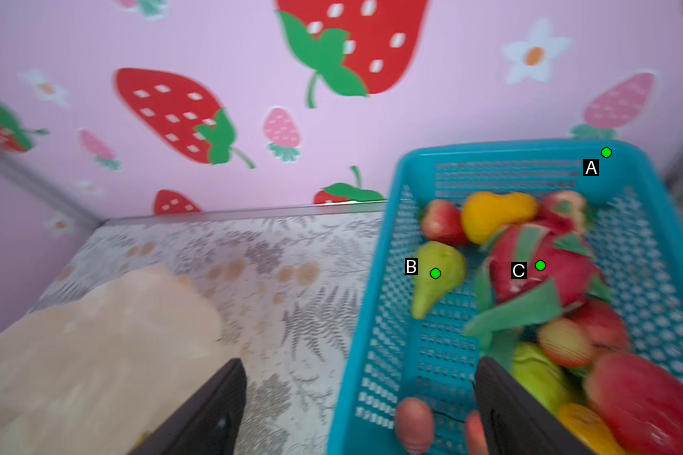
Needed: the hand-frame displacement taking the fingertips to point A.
Right by 273 mm, up by 16 mm and forward by 232 mm
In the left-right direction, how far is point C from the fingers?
Right by 169 mm
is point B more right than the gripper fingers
Yes
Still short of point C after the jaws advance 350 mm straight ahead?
No
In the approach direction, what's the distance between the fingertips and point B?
About 190 mm
